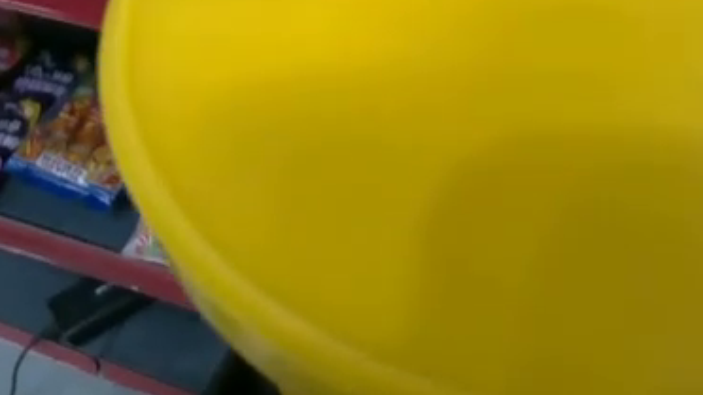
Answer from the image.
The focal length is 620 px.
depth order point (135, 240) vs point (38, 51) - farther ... point (38, 51)
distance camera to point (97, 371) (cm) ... 118.1
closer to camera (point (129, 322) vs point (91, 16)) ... point (91, 16)
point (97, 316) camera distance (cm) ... 113.4
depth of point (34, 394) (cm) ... 119.8
